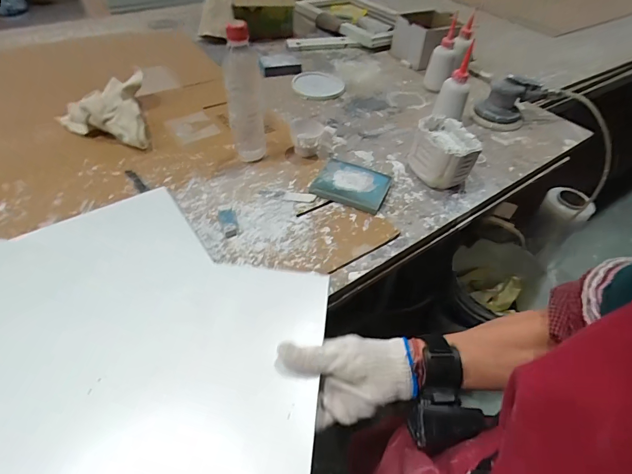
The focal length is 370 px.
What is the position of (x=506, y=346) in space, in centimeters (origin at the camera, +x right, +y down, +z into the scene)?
(17.9, 10.3, 34.5)

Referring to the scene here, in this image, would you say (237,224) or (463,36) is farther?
(463,36)

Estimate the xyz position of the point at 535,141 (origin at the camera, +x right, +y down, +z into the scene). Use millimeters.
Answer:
(468, -203, 780)

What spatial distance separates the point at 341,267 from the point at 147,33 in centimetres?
98.8

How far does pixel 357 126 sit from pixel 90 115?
0.511 meters

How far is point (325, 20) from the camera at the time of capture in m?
1.190

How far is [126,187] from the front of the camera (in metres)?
0.610

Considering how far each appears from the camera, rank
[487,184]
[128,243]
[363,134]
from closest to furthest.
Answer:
1. [128,243]
2. [487,184]
3. [363,134]

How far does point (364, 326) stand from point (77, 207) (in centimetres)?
83.1

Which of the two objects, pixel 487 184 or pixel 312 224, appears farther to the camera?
pixel 487 184

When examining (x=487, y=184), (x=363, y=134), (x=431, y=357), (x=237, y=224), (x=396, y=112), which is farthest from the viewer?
(x=396, y=112)

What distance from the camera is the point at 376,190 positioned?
2.009 feet

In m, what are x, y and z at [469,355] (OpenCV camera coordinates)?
(0.148, 0.115, 0.354)

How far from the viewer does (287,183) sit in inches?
25.15

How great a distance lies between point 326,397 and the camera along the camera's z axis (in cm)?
37.4

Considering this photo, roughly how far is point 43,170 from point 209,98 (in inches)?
13.25

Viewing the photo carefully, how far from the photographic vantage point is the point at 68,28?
3.370 feet

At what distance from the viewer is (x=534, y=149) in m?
0.756

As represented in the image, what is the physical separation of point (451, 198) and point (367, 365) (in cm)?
38.9

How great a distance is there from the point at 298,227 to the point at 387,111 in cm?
42.5

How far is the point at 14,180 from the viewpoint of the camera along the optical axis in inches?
23.91

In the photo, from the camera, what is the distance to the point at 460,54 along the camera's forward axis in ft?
2.897

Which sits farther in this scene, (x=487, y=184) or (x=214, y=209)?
(x=487, y=184)
